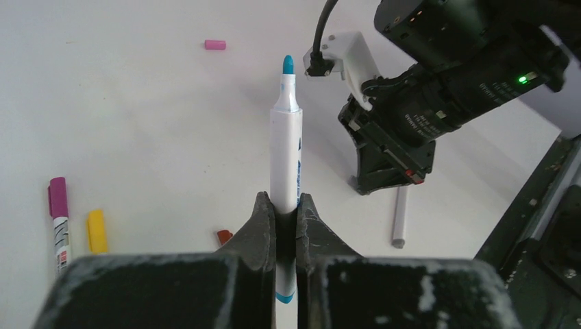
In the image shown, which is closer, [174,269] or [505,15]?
[174,269]

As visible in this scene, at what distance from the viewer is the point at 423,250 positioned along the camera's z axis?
1.089 ft

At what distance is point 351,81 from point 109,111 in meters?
0.273

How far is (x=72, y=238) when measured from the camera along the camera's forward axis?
0.823ft

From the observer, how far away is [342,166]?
374 millimetres

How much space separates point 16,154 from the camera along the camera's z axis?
0.917ft

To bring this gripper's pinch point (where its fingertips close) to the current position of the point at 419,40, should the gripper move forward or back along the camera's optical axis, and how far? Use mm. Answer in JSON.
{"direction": "forward", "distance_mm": 37}

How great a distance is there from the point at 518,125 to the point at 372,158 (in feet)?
1.346

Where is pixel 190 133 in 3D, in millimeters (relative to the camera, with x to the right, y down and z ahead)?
(-120, -38, 346)

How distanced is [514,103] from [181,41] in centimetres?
63.3

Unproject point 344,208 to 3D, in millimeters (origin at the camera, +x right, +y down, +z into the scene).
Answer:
(60, 49, 338)

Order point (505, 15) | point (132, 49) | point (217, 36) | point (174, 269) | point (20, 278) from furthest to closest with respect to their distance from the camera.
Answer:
1. point (217, 36)
2. point (132, 49)
3. point (20, 278)
4. point (505, 15)
5. point (174, 269)

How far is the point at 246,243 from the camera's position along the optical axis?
0.276ft

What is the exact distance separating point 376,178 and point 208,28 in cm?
36.0

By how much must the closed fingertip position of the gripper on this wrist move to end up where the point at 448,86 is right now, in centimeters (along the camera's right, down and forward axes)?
(11.8, -7.7, 6.8)

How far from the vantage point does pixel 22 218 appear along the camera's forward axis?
249mm

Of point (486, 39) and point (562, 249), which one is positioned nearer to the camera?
point (486, 39)

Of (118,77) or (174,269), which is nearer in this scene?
(174,269)

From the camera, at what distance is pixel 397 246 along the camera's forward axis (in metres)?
0.324

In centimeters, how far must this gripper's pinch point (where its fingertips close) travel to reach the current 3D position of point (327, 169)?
22.1

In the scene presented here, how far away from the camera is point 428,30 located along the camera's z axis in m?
0.180

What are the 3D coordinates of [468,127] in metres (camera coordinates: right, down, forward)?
(0.300, -0.066, 0.495)

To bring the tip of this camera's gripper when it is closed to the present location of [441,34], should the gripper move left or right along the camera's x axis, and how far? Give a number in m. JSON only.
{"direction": "right", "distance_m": 0.095}

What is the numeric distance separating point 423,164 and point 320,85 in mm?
239

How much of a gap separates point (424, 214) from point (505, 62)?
21.7 cm

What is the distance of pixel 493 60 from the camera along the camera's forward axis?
0.192 m

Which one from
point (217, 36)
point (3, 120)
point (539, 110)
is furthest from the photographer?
point (539, 110)
